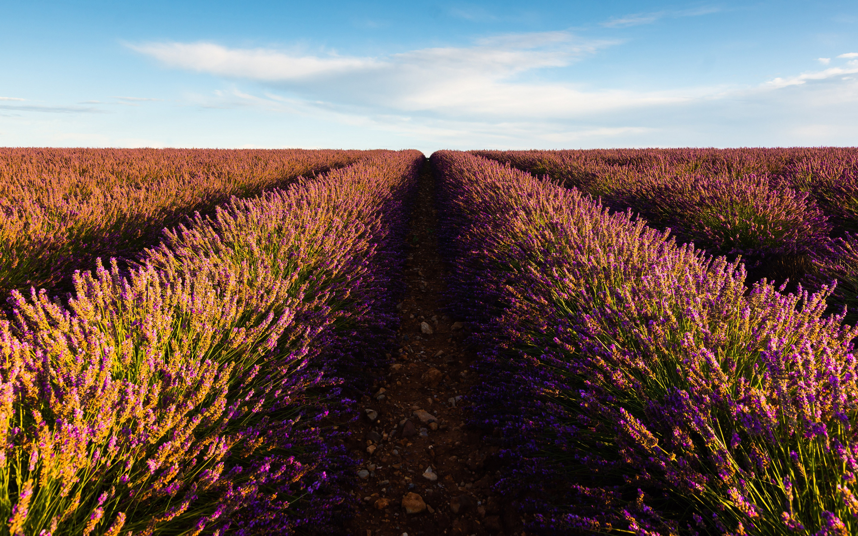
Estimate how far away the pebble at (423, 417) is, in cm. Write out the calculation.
Edges: (416, 409), (437, 422)
True size ≈ 17.0 cm
Size in the image = √((437 − 416)² + (422 − 409)²) = 25 px
Focal length ≈ 390 px
Distance from the camera = focal length × true size / size in the image = 390 × 17.0 / 25 = 265.2 cm
